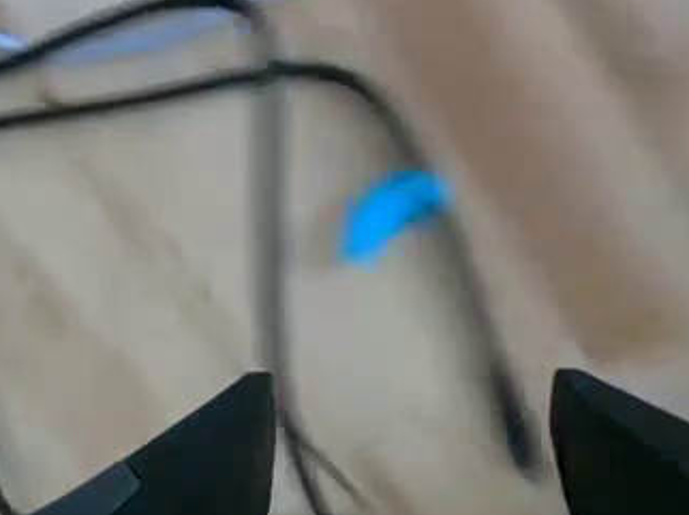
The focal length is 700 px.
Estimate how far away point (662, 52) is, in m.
0.178
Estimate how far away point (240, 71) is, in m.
0.199
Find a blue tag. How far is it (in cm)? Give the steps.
Position in the image: (394, 212)
Opposite edges: (340, 247), (437, 178)
Apparent size = sqrt((437 - 340)^2 + (247 - 178)^2) = 119 px
True size ≈ 3.7 cm
Depth = focal length * true size / apparent size = 700 * 3.7 / 119 = 21.8 cm
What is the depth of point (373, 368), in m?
0.230
